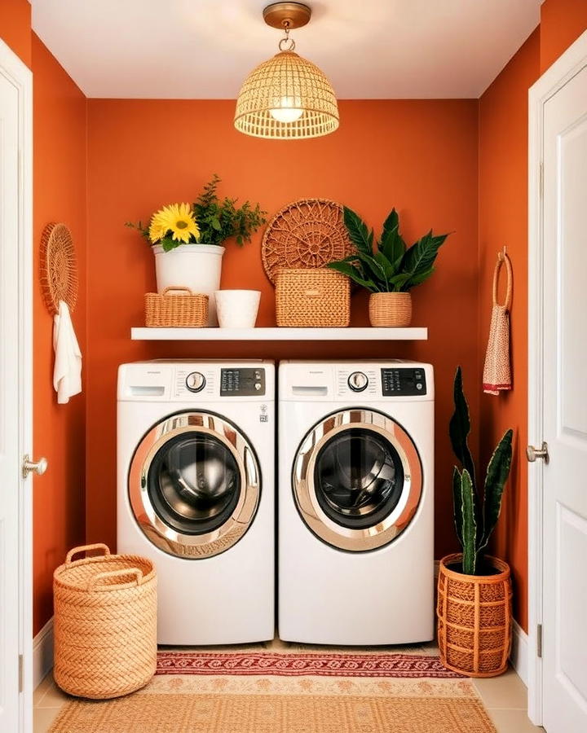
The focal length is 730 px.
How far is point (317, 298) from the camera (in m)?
3.223
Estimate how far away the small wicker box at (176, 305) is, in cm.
318.2
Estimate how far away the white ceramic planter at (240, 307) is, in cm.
319.9
